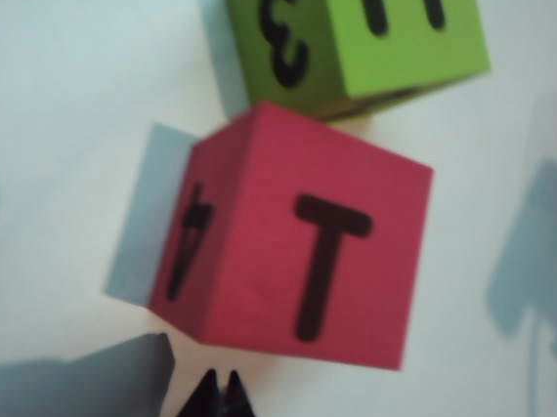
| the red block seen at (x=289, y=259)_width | 6 cm |
